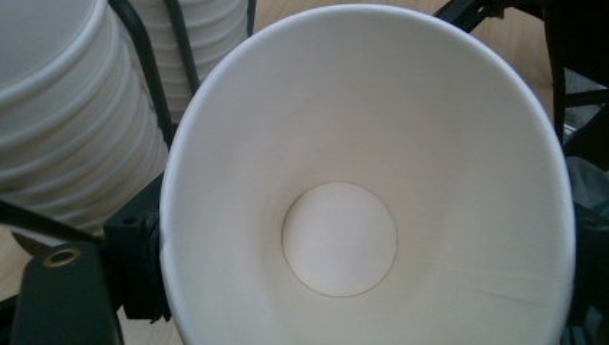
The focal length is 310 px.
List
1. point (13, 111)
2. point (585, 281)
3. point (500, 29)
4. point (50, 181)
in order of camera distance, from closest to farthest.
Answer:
point (585, 281) < point (13, 111) < point (50, 181) < point (500, 29)

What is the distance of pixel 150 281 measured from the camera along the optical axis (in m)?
0.065

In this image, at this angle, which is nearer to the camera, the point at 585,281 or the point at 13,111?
the point at 585,281

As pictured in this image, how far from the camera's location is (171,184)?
0.219ft

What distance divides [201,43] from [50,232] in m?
0.116

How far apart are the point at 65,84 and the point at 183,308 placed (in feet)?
0.246

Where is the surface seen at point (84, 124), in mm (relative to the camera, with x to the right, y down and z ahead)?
(-74, -16, 103)

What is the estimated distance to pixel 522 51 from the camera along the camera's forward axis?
1.217ft

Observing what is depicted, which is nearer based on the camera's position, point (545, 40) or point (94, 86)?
point (94, 86)

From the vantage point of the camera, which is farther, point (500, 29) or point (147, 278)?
point (500, 29)

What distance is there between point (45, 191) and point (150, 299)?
0.259 ft

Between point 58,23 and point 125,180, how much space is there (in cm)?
7.4

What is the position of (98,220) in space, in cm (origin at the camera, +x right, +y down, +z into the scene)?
(-9.7, 2.2, 14.5)

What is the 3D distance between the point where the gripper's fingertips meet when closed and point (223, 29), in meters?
0.120

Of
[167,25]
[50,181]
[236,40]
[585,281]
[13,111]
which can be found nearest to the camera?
[585,281]

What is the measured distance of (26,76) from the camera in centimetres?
8.0

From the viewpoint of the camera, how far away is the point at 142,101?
143 millimetres

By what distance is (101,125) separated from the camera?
0.111m

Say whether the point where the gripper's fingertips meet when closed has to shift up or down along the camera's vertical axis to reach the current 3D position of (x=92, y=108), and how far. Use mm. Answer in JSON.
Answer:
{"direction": "up", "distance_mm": 23}

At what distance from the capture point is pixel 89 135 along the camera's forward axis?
108 millimetres

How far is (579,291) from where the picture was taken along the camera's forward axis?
0.206ft

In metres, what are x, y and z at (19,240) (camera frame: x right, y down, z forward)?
(-0.164, 0.039, 0.178)

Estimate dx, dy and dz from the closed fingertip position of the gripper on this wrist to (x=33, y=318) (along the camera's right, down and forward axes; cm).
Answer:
(-5.1, 2.0, -6.4)

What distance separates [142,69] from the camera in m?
0.139

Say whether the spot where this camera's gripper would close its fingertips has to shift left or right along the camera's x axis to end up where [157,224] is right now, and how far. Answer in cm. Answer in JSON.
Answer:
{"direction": "left", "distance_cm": 4.1}
